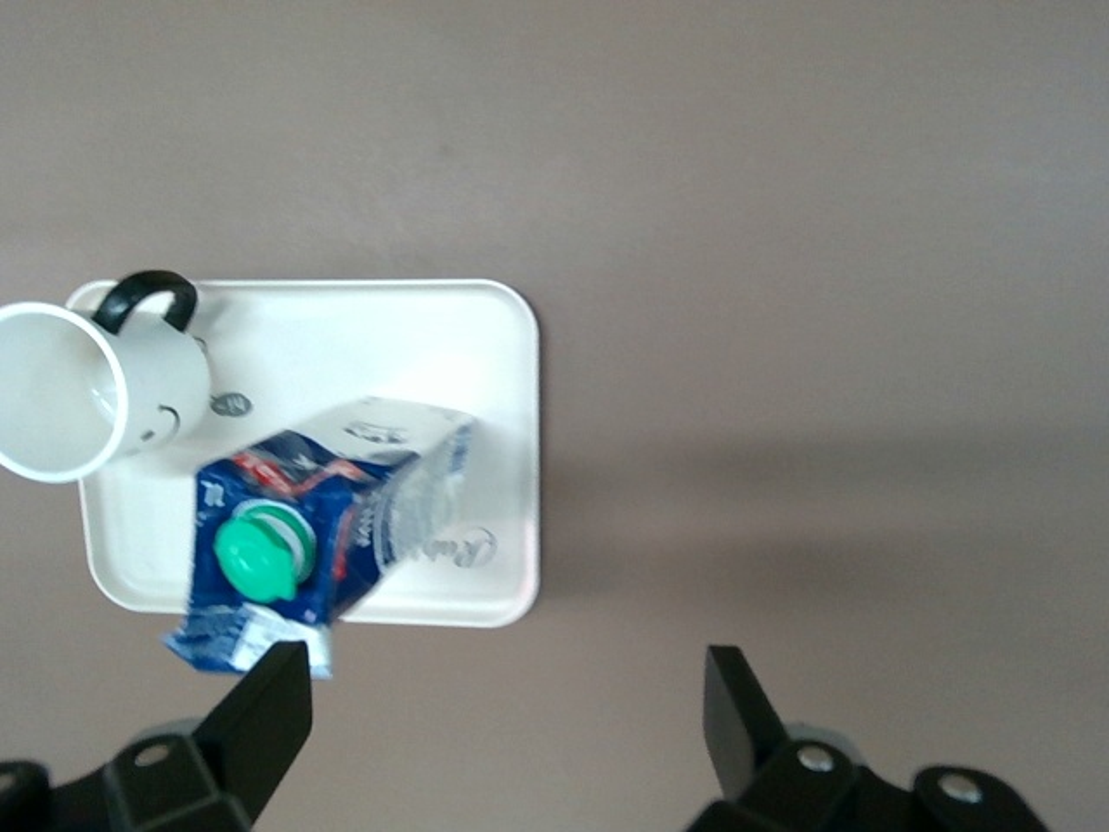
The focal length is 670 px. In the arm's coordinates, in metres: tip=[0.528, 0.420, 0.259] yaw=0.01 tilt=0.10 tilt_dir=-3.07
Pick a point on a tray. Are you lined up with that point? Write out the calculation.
Tray: at (470, 347)
Where the gripper would land: (580, 462)
Gap right in the image ≈ -0.067 m
Gap up in the image ≈ 0.073 m
Image right, in the arm's axes = (cos(yaw), sin(yaw)) = (cos(0.01), sin(0.01)) = (1.000, 0.010)
Image up, in the arm's axes = (-sin(yaw), cos(yaw)) = (-0.010, 1.000)
Move = gap right * image right + gap up * image up = -0.067 * (1.000, 0.010) + 0.073 * (-0.010, 1.000) = (-0.068, 0.072) m
New position = tip + move = (0.528, 0.420) + (-0.068, 0.072) = (0.460, 0.492) m
Distance to move = sqrt((-0.068)^2 + 0.072^2) = 0.099 m
Lined up (within 0.02 m)? 0.099 >= 0.02, so no
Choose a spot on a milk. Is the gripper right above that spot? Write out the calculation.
Milk: at (331, 522)
Where the gripper would land: (580, 462)
Gap right in the image ≈ -0.079 m
Gap up in the image ≈ 0.013 m (as if seen from straight overhead; perspective puts the point's pixel below the landing spot)
Image right, in the arm's axes = (cos(yaw), sin(yaw)) = (cos(0.01), sin(0.01)) = (1.000, 0.010)
Image up, in the arm's axes = (-sin(yaw), cos(yaw)) = (-0.010, 1.000)
Move = gap right * image right + gap up * image up = -0.079 * (1.000, 0.010) + 0.013 * (-0.010, 1.000) = (-0.079, 0.012) m
New position = tip + move = (0.528, 0.420) + (-0.079, 0.012) = (0.449, 0.432) m
Distance to move = sqrt((-0.079)^2 + 0.012^2) = 0.080 m
Lined up (within 0.02 m)? 0.080 >= 0.02, so no
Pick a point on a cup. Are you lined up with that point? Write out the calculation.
Cup: at (78, 390)
Where the gripper would land: (580, 462)
Gap right in the image ≈ -0.314 m
Gap up in the image ≈ 0.049 m
Image right, in the arm's axes = (cos(yaw), sin(yaw)) = (cos(0.01), sin(0.01)) = (1.000, 0.010)
Image up, in the arm's axes = (-sin(yaw), cos(yaw)) = (-0.010, 1.000)
Move = gap right * image right + gap up * image up = -0.314 * (1.000, 0.010) + 0.049 * (-0.010, 1.000) = (-0.314, 0.046) m
New position = tip + move = (0.528, 0.420) + (-0.314, 0.046) = (0.214, 0.466) m
Distance to move = sqrt((-0.314)^2 + 0.046^2) = 0.317 m
Lined up (within 0.02 m)? 0.317 >= 0.02, so no
